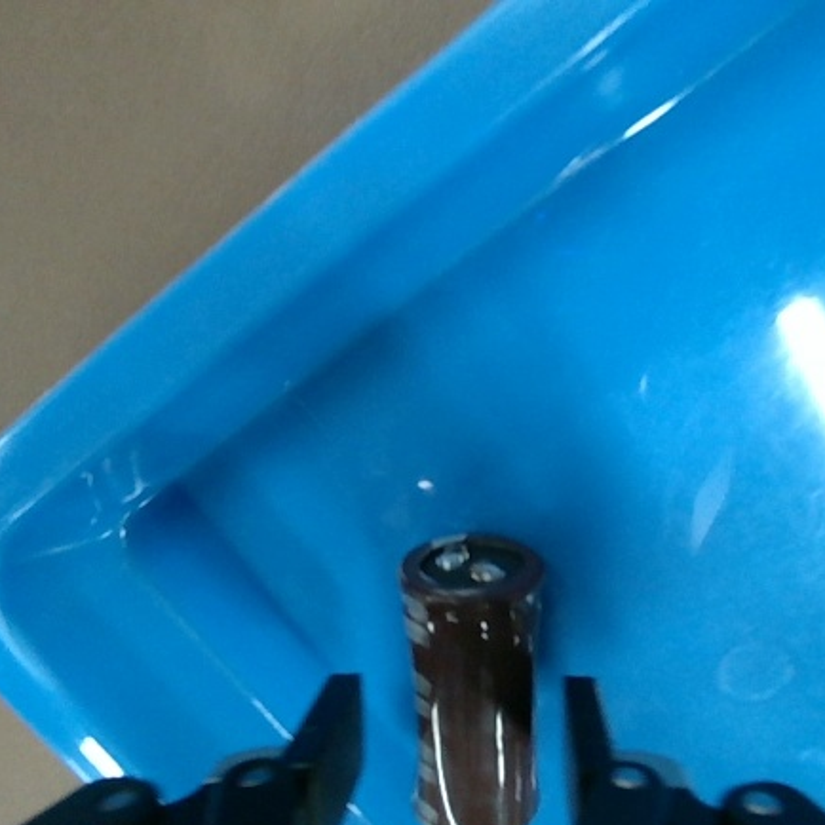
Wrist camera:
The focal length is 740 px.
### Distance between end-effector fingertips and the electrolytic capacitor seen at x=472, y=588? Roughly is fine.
5 cm

